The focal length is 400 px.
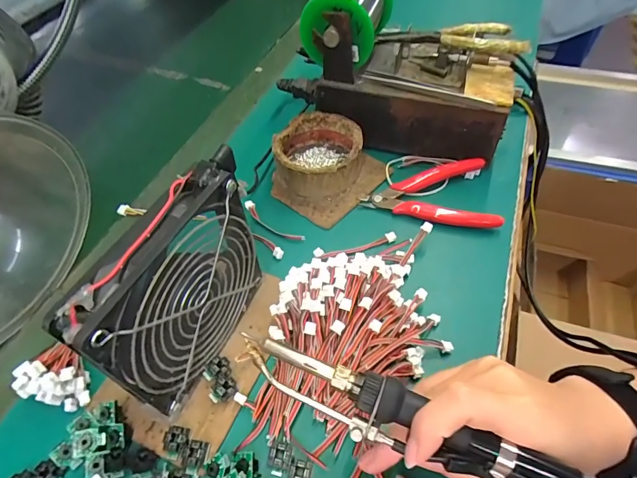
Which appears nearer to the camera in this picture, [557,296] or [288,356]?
[288,356]

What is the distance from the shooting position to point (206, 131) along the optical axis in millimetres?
450

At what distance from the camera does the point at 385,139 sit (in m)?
0.410

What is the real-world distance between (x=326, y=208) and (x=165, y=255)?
18.9cm

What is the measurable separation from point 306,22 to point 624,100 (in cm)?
121.6

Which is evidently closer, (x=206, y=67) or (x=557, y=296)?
(x=206, y=67)

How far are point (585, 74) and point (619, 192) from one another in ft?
1.568

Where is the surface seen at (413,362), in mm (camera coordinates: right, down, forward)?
(64, 84, 271)

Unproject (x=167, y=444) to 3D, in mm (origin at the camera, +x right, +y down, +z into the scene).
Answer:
(-94, 128, 248)

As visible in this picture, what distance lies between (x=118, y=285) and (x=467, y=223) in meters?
0.280

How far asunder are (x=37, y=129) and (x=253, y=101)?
0.895ft

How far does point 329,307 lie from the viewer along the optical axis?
0.908 feet

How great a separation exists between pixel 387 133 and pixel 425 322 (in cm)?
20.1

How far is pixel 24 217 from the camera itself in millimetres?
304

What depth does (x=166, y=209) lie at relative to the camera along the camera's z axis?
21.4 cm

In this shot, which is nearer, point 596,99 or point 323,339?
point 323,339

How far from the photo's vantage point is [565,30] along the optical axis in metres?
1.257

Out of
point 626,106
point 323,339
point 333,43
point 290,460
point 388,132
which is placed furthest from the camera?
point 626,106

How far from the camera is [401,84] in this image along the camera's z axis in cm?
36.9

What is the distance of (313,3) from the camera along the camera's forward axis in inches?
13.21

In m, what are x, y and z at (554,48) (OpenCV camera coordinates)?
(0.764, -0.617, 1.286)

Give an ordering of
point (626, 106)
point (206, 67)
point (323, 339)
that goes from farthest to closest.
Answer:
1. point (626, 106)
2. point (206, 67)
3. point (323, 339)

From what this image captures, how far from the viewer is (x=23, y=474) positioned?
0.243m
